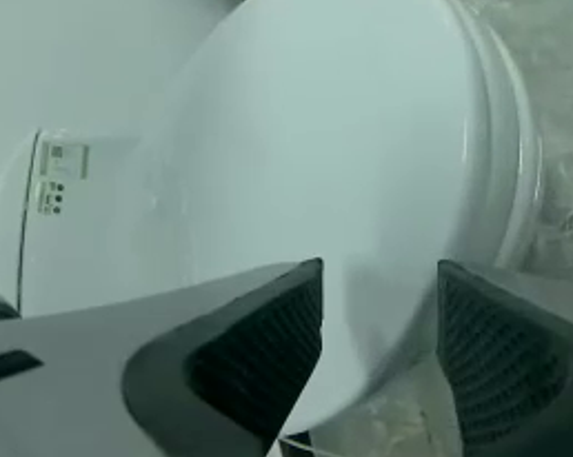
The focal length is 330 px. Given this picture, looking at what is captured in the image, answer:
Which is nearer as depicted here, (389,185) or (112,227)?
(389,185)

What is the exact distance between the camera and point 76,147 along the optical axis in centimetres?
48.7

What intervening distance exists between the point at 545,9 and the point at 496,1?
0.102 m

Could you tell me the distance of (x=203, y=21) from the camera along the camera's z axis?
3.381 ft

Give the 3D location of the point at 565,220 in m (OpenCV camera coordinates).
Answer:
(0.394, 0.018, 0.392)

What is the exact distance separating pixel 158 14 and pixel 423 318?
116.7cm

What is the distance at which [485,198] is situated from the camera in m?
0.115

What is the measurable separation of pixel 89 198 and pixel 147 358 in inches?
19.90

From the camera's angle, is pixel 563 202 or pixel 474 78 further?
pixel 563 202

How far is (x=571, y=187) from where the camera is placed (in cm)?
37.7

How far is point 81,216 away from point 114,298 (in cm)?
12.3

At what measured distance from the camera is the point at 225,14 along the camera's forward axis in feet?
3.571

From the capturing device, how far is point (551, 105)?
0.380m

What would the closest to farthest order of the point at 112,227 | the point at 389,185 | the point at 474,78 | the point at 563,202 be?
the point at 474,78 < the point at 389,185 < the point at 563,202 < the point at 112,227

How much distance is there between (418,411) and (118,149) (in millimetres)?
661

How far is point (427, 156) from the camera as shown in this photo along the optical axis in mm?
120

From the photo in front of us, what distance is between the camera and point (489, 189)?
0.374ft

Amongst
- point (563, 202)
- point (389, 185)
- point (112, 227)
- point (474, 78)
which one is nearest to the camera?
point (474, 78)

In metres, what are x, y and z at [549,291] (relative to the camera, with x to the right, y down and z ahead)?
(0.069, 0.023, 0.078)

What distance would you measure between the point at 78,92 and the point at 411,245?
3.069 ft

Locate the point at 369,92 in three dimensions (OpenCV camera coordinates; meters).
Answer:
(0.035, -0.058, 0.133)

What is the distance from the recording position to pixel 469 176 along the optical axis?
0.111 metres
